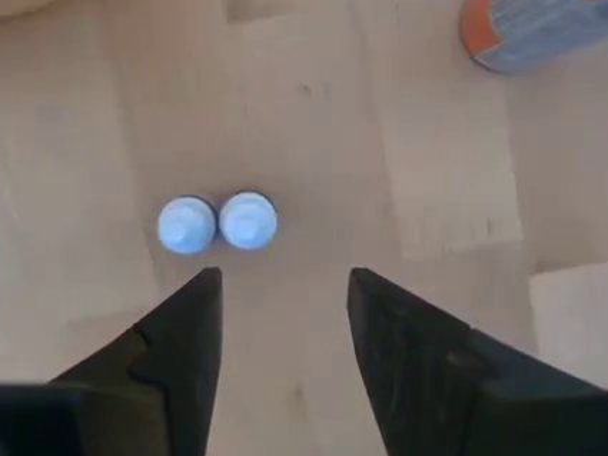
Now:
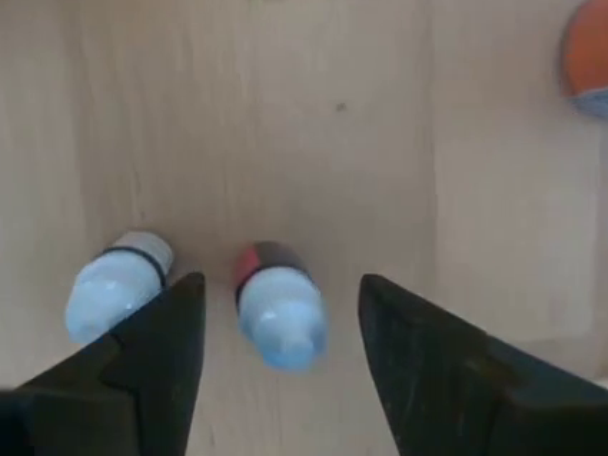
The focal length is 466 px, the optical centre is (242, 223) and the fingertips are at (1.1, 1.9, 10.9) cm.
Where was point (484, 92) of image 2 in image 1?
[407, 66]
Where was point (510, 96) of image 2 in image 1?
[427, 66]
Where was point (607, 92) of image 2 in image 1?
[489, 53]
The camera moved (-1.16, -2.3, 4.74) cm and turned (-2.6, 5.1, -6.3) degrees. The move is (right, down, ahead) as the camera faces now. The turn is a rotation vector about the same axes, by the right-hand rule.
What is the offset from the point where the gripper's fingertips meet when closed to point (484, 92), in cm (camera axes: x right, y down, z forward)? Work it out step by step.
Match in image 1: (407, 66)
Lens distortion: small
With the camera's turn undone = (407, 66) rotated by (2.6, -5.1, 6.3) degrees = (381, 64)
Shift in x = 381 − 484 = -103 px
Pixels from centre = 381 − 242 = 139 px
Depth = (focal length × move right − pixels from centre × move ahead) / shift = (466 × (-1.16) − 139 × 4.74) / (-103) = (-540.56 − 658.86) / (-103) = -1199.42 / (-103) = 11.6 cm
Right of the camera = (x − centre x) × depth / focal length = (484 − 242) × 11.6 / 466 = 6.0 cm
Down from the camera = (y − centre y) × depth / focal length = (92 − 223) × 11.6 / 466 = -3.3 cm
From the fingertips = (right, down, depth) − fingertips = (6.0, -3.3, 11.6) − (1.1, 1.9, 10.9) = (4.9, -5.2, 0.7) cm
Between the fingers? no
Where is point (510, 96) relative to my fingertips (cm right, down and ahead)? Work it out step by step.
Match in image 1: (427, 66)
Lens distortion: small
With the camera's turn undone = (427, 66) rotated by (2.6, -5.1, 6.3) degrees = (400, 66)
Shift in x = 400 − 510 = -110 px
Pixels from centre = 400 − 242 = 158 px
Depth = (focal length × move right − pixels from centre × move ahead) / shift = (466 × (-1.16) − 158 × 4.74) / (-110) = (-540.56 − 748.92) / (-110) = -1289.48 / (-110) = 11.7 cm
Right of the camera = (x − centre x) × depth / focal length = (510 − 242) × 11.7 / 466 = 6.7 cm
Down from the camera = (y − centre y) × depth / focal length = (96 − 223) × 11.7 / 466 = -3.2 cm
From the fingertips = (right, down, depth) − fingertips = (6.7, -3.2, 11.7) − (1.1, 1.9, 10.9) = (5.6, -5.1, 0.8) cm
Between the fingers? no
